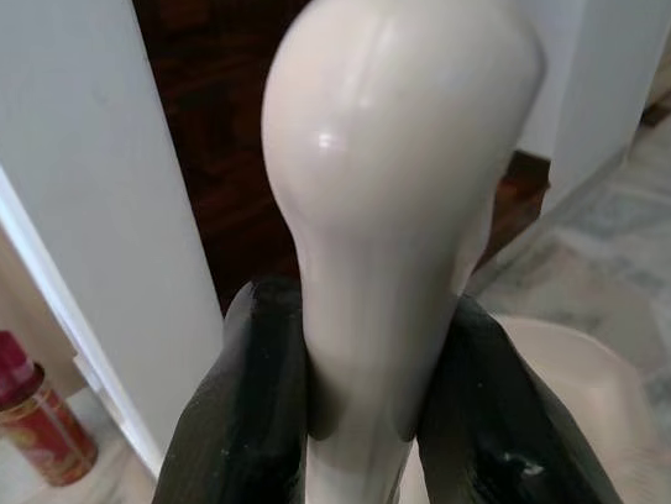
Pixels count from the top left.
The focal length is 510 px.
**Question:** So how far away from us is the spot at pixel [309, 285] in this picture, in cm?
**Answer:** approximately 6.6 cm

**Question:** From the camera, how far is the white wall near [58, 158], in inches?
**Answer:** approximately 16.5 in

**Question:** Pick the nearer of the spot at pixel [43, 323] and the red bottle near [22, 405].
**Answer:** the red bottle near [22, 405]

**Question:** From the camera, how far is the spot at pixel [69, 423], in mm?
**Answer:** approximately 865 mm

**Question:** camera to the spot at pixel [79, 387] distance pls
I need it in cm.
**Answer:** approximately 107.4 cm

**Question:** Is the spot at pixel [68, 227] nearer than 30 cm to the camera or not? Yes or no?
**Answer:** no

